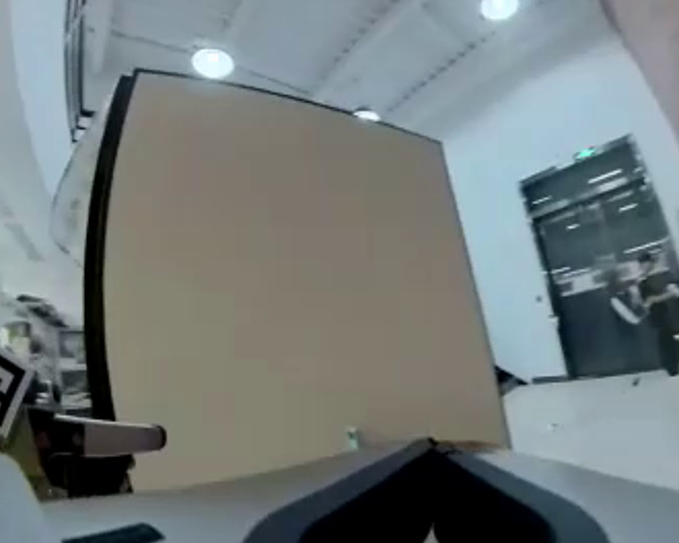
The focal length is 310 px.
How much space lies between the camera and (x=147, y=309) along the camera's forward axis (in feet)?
2.026

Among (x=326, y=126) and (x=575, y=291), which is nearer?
(x=326, y=126)

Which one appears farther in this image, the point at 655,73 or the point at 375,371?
the point at 655,73

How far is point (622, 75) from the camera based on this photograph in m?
3.192

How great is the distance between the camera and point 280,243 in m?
0.736

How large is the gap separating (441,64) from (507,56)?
134.2cm

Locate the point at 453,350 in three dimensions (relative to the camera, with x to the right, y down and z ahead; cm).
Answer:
(30.6, 22.0, 79.3)

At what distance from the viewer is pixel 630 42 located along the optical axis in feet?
8.537

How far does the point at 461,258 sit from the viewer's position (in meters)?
0.906

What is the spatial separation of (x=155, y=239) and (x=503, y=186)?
5839mm

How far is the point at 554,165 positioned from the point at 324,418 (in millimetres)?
5615

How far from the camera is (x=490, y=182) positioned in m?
5.362

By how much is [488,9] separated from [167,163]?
19.784ft

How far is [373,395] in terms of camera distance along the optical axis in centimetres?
68.4

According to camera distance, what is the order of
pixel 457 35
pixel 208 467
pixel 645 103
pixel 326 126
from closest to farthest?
pixel 208 467 < pixel 326 126 < pixel 645 103 < pixel 457 35

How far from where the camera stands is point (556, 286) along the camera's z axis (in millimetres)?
4491

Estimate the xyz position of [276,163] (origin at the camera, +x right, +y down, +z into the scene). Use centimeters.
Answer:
(-16.0, -26.4, 77.4)

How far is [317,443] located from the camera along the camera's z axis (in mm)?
650

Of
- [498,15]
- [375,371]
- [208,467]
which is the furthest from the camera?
[498,15]

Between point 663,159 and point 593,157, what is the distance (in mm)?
1137

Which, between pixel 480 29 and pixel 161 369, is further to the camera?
pixel 480 29

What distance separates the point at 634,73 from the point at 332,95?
566.8 centimetres

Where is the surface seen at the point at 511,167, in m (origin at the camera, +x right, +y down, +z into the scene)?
(3.067, -1.998, 5.001)
